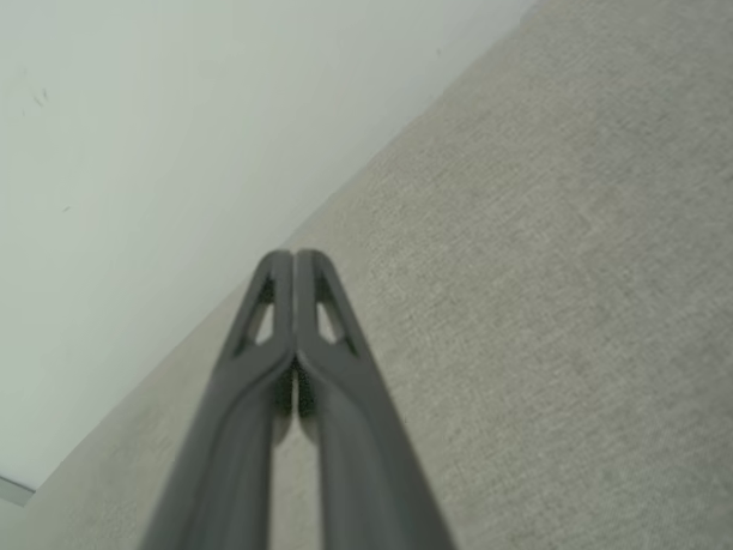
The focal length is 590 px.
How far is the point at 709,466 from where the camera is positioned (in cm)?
17.4

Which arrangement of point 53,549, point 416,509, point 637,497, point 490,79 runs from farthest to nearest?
point 53,549
point 490,79
point 637,497
point 416,509

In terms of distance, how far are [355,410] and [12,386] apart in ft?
3.007

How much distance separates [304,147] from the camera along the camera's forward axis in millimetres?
636

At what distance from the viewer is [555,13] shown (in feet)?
1.180

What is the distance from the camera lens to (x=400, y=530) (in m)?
0.063

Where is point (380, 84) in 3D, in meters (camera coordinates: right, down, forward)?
(0.014, -0.198, 0.604)

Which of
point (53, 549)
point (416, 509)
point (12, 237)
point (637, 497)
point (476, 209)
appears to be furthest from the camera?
point (12, 237)

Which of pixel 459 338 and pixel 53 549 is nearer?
pixel 459 338

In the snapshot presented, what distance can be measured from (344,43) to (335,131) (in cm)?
9.3

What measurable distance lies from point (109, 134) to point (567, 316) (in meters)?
0.544

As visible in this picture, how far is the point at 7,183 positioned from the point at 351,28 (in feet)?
1.403

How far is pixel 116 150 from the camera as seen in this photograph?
617 millimetres

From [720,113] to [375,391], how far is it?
211 mm

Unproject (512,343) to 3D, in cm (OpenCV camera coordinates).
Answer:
(5.5, 2.6, 23.9)

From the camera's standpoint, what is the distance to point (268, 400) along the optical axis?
0.252 ft

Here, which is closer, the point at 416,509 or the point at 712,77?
the point at 416,509

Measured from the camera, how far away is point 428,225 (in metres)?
0.324

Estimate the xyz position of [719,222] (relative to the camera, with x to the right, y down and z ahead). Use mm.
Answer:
(115, -18, 207)

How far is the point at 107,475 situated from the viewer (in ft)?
1.624

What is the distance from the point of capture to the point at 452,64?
0.596m

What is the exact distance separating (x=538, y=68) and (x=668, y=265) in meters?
0.168

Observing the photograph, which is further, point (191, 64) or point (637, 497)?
point (191, 64)
